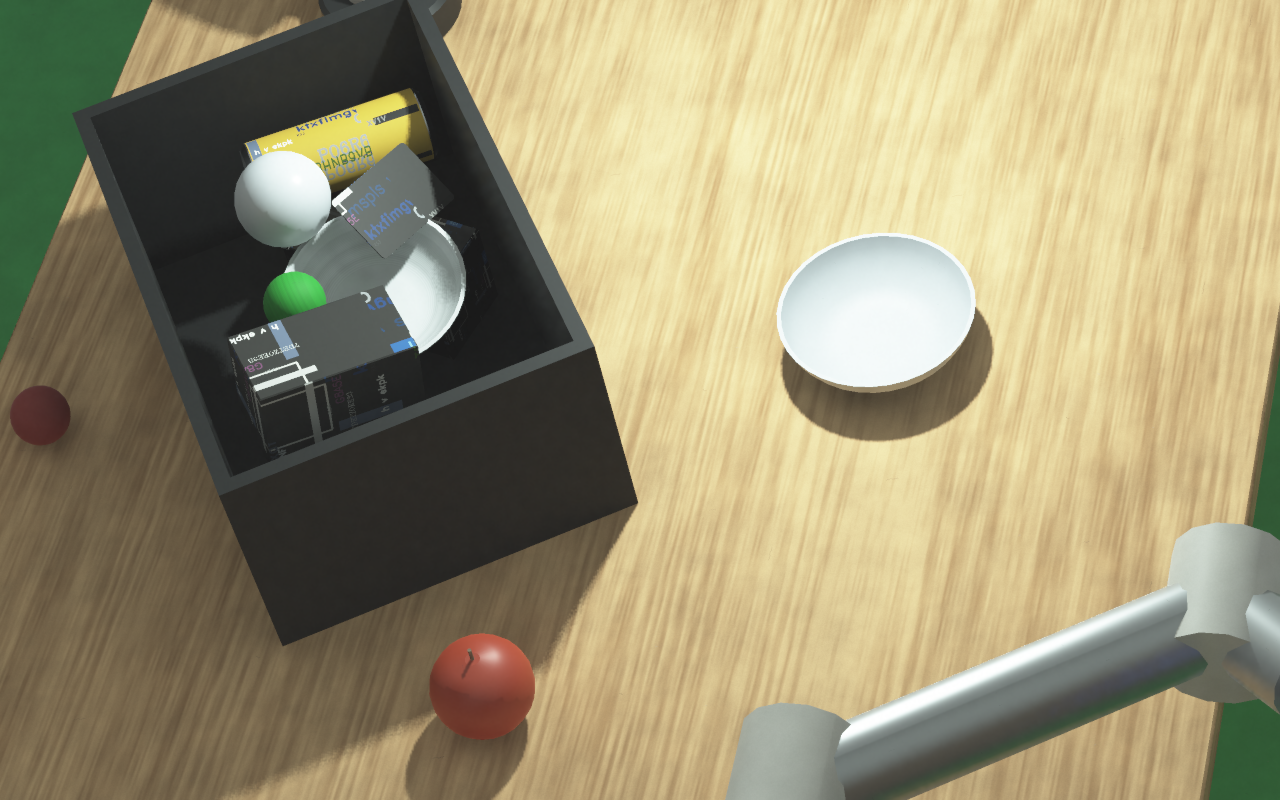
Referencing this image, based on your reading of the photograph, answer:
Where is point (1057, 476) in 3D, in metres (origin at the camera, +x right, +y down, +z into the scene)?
(0.280, 0.051, 2.484)

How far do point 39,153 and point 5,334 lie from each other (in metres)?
0.259

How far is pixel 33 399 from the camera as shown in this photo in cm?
262.4

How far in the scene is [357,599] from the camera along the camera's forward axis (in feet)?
8.191

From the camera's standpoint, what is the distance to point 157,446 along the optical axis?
8.640ft

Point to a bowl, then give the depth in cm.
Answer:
[876, 312], 259.4 cm

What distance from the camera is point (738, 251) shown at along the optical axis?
8.715 ft

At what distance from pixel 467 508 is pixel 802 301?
29.3cm

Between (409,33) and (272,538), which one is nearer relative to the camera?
(272,538)

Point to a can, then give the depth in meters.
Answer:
(355,137), 2.617 meters

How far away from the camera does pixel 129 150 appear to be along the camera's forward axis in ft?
8.673

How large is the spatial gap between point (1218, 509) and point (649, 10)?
2.123 feet

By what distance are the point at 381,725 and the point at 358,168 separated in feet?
1.370

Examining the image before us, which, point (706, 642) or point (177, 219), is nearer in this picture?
point (706, 642)

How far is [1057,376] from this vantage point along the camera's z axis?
253.7cm

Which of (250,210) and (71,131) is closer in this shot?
(250,210)

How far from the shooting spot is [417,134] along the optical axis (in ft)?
8.608

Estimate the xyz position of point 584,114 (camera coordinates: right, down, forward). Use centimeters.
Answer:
(-4.1, -21.3, 276.6)

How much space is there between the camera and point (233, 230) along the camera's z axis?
2736 mm
